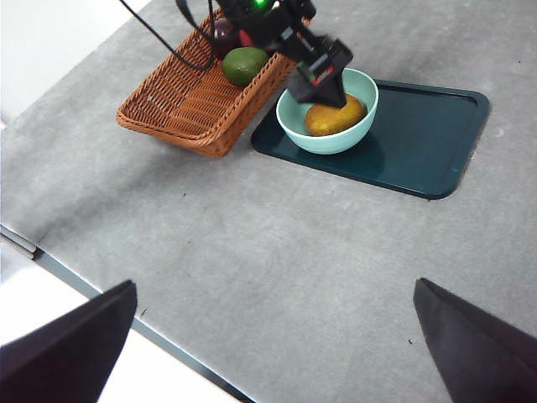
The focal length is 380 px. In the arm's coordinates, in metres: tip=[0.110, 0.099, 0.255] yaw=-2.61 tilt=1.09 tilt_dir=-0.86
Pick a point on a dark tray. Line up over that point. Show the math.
Dark tray: pixel (414, 151)
Going straight down, the gripper lands: below the image
Gap right in the image ~ 0.093 m
Gap up in the image ~ 0.264 m
Image right, in the arm's axes = (cos(yaw), sin(yaw)) = (cos(-2.61), sin(-2.61)) = (-0.862, -0.507)
Image up, in the arm's axes = (-sin(yaw), cos(yaw)) = (0.507, -0.862)
Move = gap right * image right + gap up * image up = 0.093 * (-0.862, -0.507) + 0.264 * (0.507, -0.862) = (0.054, -0.275) m
Goal = tip + move = (0.110, 0.099) + (0.054, -0.275) = (0.164, -0.176) m
Distance to move = sqrt(0.054**2 + (-0.275)**2) = 0.280 m
Lined up before the move (within 0.02 m)? 0.280 >= 0.02, so no
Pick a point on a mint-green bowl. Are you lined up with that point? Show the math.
Mint-green bowl: pixel (358, 84)
Going straight down, the gripper lands: below the image
Gap right in the image ~ 0.047 m
Gap up in the image ~ 0.347 m
Image right, in the arm's axes = (cos(yaw), sin(yaw)) = (cos(-2.61), sin(-2.61)) = (-0.862, -0.507)
Image up, in the arm's axes = (-sin(yaw), cos(yaw)) = (0.507, -0.862)
Move = gap right * image right + gap up * image up = 0.047 * (-0.862, -0.507) + 0.347 * (0.507, -0.862) = (0.135, -0.323) m
Goal = tip + move = (0.110, 0.099) + (0.135, -0.323) = (0.245, -0.224) m
Distance to move = sqrt(0.135**2 + (-0.323)**2) = 0.350 m
Lined up (within 0.02 m)? 0.350 >= 0.02, so no
